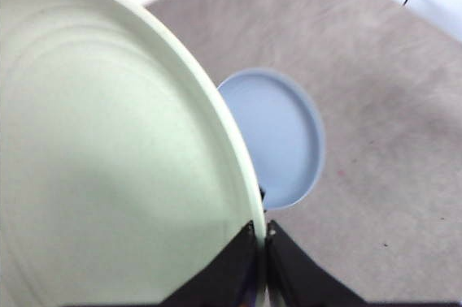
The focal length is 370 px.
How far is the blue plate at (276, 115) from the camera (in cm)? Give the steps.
Real size ≈ 18.3 cm
Edges: (256, 68), (305, 195)
Size in pixels = sqrt((305 - 256)^2 + (195 - 68)^2) = 136 px
Depth = focal length * real size / size in pixels = 370 * 18.3 / 136 = 49.8 cm
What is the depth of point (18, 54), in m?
0.152
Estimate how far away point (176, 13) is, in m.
0.776
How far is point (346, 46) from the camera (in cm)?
77.7
